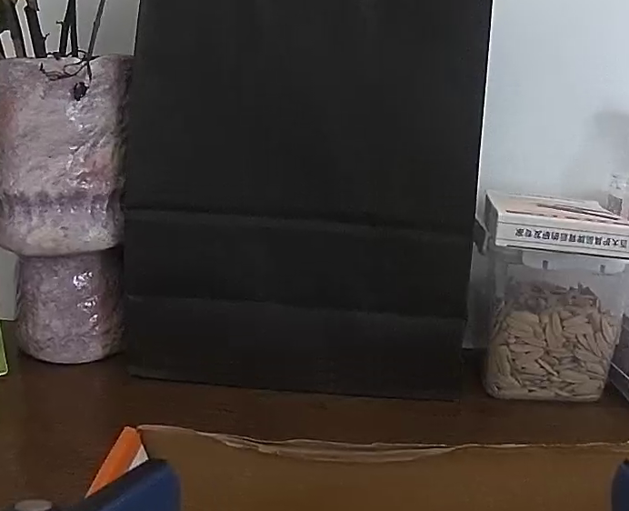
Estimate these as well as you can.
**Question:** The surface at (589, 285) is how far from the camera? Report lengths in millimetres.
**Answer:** 460 mm

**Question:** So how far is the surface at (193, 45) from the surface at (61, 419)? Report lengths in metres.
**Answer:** 0.28 m

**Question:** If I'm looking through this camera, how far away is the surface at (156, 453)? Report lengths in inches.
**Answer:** 12 in

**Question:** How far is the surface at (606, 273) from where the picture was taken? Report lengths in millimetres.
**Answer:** 451 mm

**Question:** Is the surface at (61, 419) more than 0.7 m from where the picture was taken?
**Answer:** No

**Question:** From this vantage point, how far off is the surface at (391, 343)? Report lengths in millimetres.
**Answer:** 488 mm

